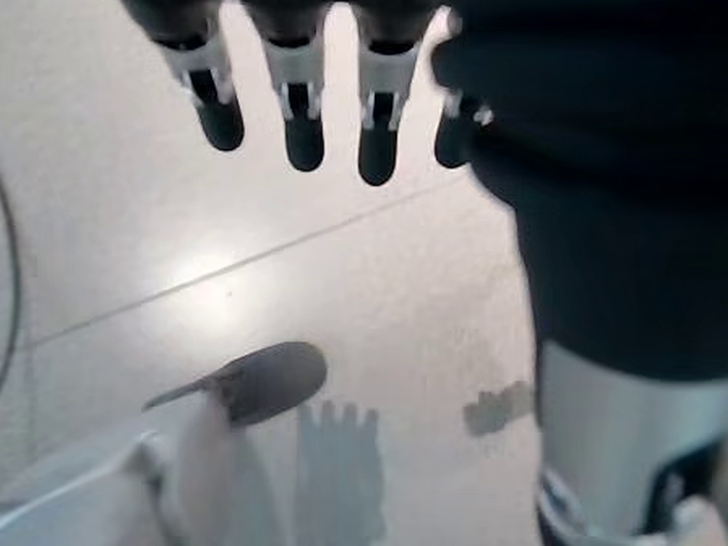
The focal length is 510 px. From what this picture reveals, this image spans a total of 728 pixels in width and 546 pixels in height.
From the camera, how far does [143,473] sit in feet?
0.78

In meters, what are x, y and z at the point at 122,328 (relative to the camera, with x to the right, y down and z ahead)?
(-0.258, 0.059, 0.540)

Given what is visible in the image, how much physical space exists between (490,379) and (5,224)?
0.55m

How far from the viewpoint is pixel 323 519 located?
50.9 centimetres

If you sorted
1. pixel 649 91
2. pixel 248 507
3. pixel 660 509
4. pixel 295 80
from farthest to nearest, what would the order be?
pixel 248 507 → pixel 295 80 → pixel 660 509 → pixel 649 91

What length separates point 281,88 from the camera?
7.16 inches

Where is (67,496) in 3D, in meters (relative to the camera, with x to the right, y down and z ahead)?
(-0.132, 0.099, 0.217)

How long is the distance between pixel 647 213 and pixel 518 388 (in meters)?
0.56

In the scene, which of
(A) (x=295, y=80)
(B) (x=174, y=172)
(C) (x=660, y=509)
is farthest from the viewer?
(B) (x=174, y=172)

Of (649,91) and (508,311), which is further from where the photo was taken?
(508,311)

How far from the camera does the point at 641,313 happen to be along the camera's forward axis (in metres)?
0.07

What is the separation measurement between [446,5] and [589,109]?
0.03 m

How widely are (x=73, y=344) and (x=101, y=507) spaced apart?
0.37 metres

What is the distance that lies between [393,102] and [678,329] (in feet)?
0.46

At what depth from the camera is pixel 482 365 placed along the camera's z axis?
59.3 cm

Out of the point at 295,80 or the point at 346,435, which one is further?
the point at 346,435

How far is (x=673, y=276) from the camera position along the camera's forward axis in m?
0.07

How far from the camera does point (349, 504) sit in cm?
51.7

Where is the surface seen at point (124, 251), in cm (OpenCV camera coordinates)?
(-26.1, -2.2, 56.0)

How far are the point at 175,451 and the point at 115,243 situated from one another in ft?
1.21

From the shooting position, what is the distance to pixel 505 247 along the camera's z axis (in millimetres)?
650

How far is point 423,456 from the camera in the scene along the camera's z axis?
546mm

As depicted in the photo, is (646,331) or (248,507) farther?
(248,507)
